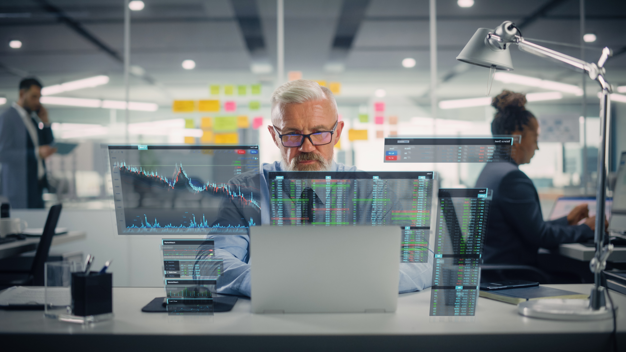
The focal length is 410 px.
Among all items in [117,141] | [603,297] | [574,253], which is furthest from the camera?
[117,141]

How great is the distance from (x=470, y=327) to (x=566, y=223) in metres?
1.93

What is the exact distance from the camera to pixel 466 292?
3.51 feet

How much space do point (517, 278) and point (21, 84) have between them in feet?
13.6

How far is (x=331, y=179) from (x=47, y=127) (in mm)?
3469

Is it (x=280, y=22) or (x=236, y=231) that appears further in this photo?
(x=280, y=22)

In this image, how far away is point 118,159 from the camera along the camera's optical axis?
118 cm

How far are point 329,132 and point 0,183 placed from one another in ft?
11.2

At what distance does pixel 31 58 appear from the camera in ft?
12.2

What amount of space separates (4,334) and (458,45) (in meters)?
3.63

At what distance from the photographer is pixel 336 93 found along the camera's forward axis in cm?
365

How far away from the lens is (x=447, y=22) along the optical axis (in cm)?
362

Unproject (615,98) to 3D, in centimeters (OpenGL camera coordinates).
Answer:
(276, 71, -376)

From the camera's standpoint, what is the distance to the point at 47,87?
12.0 feet

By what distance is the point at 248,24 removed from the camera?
3.63 meters

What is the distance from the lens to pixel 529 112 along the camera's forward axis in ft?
7.56

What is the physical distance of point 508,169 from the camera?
6.79 ft

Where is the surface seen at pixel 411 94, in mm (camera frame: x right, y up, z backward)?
(861, 717, -3600)

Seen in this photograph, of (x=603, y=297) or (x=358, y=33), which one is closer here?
(x=603, y=297)

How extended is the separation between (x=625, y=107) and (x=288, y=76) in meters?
3.07

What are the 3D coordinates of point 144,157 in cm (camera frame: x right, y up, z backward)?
(-48, 5, -116)

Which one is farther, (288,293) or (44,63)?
(44,63)

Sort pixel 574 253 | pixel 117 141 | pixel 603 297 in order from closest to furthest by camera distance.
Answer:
1. pixel 603 297
2. pixel 574 253
3. pixel 117 141
